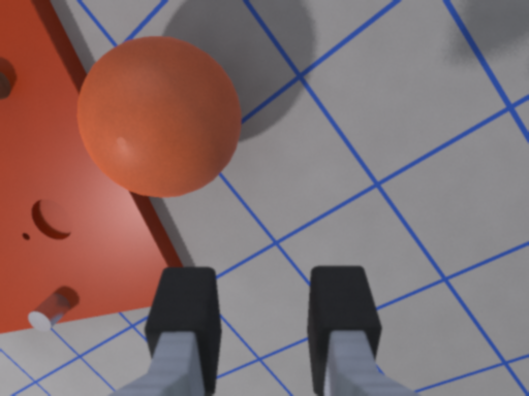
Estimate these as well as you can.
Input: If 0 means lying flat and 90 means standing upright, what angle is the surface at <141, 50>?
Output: 63°
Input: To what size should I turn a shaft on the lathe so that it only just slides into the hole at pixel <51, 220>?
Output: 2 cm
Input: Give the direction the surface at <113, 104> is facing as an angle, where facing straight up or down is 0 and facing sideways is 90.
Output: 23°
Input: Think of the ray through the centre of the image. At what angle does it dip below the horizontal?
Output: 62°
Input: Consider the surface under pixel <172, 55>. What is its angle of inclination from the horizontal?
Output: 66°
